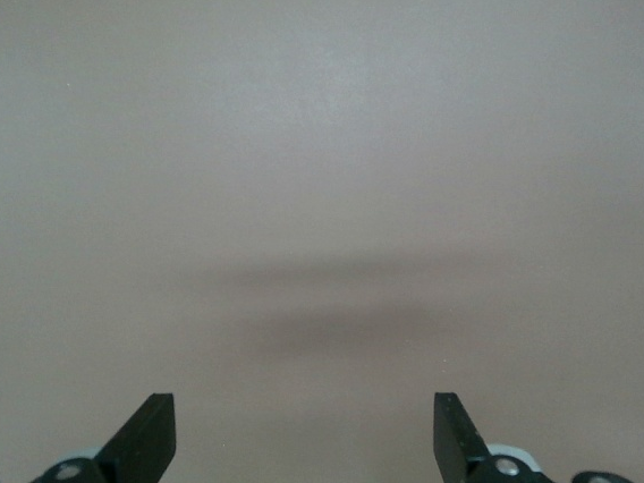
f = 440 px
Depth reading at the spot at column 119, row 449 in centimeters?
11.7
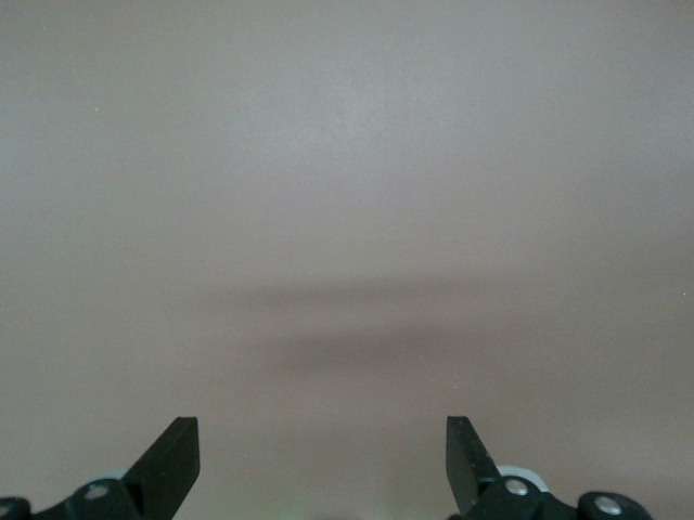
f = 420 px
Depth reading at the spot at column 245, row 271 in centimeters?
58.8
